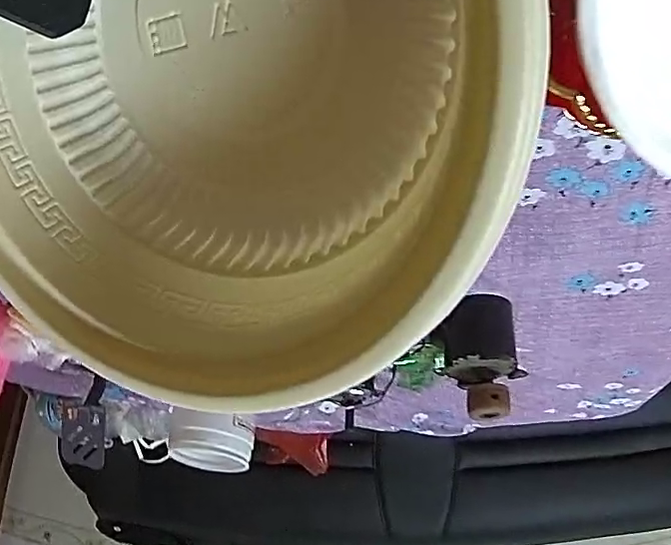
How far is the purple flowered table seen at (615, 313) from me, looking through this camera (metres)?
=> 0.493 m
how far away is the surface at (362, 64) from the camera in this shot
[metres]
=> 0.120 m
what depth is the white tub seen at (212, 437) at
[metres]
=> 0.563 m
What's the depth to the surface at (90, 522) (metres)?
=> 1.725 m
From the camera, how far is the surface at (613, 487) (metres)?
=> 1.424 m
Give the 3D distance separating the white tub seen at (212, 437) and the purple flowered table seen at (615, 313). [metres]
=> 0.378 m
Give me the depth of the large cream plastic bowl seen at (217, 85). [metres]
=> 0.139 m
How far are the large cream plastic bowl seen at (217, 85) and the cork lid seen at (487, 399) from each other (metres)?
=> 0.372 m
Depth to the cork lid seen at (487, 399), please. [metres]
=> 0.452 m
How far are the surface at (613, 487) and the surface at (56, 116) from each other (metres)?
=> 1.621 m
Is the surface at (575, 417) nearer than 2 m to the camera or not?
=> yes
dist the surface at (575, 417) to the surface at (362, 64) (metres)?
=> 0.731 m
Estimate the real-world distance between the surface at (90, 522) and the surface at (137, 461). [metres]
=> 0.403 m
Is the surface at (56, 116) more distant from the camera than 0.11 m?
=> yes
